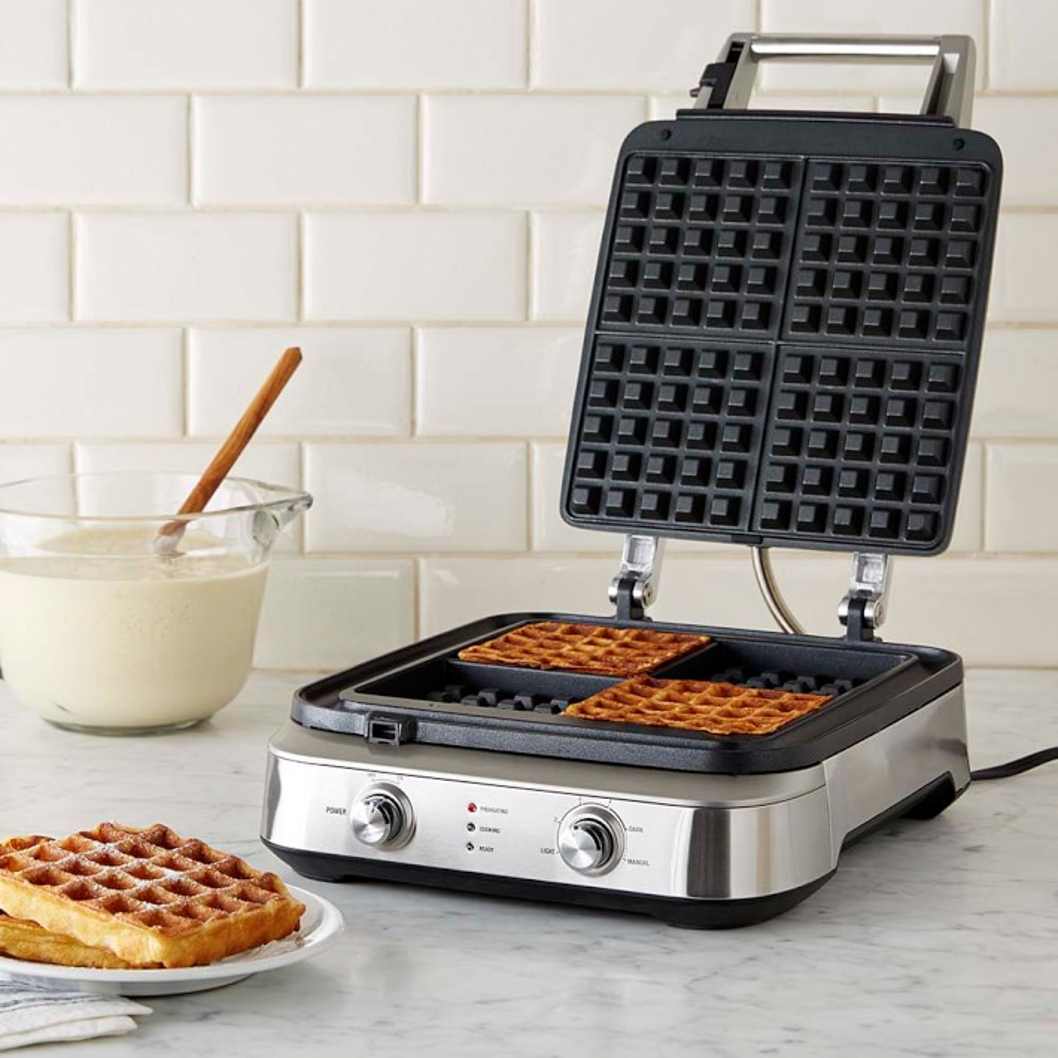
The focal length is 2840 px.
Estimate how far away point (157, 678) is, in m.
1.885
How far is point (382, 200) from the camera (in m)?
2.085
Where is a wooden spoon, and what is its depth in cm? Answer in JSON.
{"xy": [230, 450], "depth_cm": 194.1}
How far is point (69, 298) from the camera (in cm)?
210.8
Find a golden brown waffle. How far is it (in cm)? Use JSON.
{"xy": [696, 707], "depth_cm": 158.4}
